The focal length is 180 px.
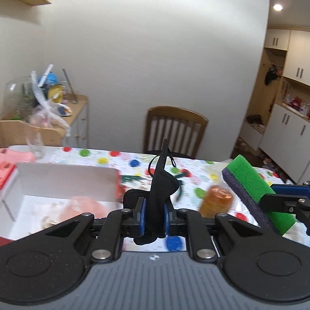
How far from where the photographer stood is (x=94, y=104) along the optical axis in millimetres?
1135

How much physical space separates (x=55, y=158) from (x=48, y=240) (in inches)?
22.75

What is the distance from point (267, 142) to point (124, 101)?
2272 mm

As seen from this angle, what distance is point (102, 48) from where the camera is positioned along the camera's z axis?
949mm

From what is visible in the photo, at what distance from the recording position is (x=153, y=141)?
1.34m

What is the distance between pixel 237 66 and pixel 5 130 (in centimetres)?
148.3

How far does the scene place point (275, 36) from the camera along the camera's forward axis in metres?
1.87

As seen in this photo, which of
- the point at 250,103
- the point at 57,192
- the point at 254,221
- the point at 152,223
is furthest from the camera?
the point at 250,103

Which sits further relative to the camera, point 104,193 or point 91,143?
point 91,143

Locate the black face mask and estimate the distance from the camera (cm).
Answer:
[160,188], 13.6 cm

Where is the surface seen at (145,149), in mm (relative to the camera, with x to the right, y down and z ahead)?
(-72, -40, 1338)

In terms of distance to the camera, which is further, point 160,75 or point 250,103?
point 250,103

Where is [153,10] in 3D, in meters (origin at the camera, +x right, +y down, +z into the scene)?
(-0.007, -0.920, 0.862)

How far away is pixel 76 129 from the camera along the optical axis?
2.904 feet

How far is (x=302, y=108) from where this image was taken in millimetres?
1892

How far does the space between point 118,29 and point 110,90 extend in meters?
0.42

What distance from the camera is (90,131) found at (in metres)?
1.24

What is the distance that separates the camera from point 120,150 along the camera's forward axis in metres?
1.35
